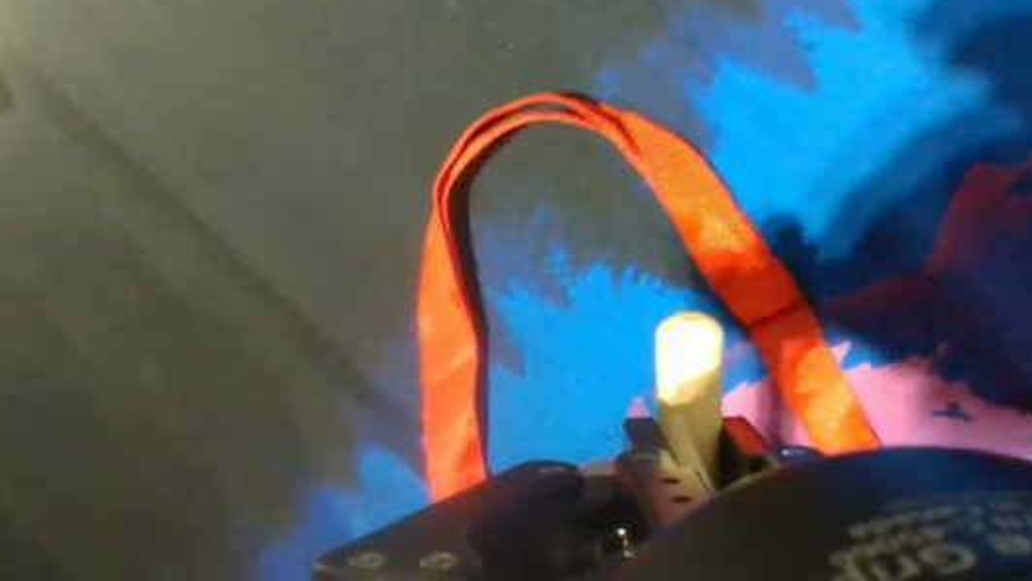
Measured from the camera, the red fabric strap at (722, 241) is 335 mm away.
